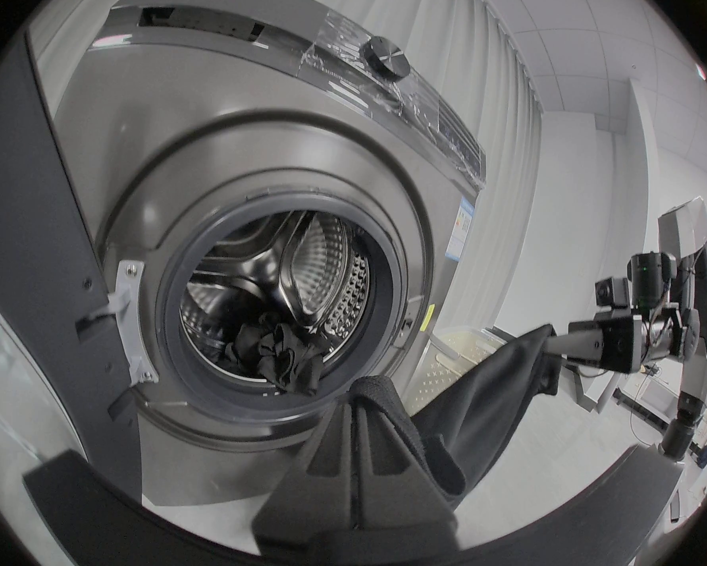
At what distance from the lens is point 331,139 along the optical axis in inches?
7.22

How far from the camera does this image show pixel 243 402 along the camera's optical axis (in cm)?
24.5

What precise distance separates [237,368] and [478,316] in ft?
6.40

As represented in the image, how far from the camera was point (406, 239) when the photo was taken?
0.29 metres

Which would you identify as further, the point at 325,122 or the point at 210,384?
the point at 210,384

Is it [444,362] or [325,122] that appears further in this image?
[444,362]

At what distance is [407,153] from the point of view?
0.23m

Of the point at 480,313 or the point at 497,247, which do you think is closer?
the point at 497,247

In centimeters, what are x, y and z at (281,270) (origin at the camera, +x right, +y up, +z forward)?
(-17.7, 3.1, 48.9)

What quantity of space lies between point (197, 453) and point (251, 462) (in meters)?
0.10

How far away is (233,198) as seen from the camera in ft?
0.51

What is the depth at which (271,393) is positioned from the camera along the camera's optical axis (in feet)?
1.00

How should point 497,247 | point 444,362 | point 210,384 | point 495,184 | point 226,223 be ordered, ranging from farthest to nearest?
point 497,247 > point 495,184 > point 444,362 > point 210,384 > point 226,223

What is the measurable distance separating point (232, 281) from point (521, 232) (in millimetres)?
2469

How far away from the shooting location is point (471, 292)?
1.45m

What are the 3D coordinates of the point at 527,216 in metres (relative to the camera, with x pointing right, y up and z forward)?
(1.882, 0.732, 1.760)

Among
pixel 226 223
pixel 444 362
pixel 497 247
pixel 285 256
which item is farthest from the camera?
pixel 497 247

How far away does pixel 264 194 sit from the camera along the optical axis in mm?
168

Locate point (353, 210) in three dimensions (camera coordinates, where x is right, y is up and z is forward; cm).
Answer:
(0.1, 8.2, 22.3)

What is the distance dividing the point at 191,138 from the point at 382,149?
19.2cm

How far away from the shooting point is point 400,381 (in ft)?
1.42

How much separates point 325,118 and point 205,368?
0.34m

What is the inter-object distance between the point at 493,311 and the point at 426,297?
2125 millimetres
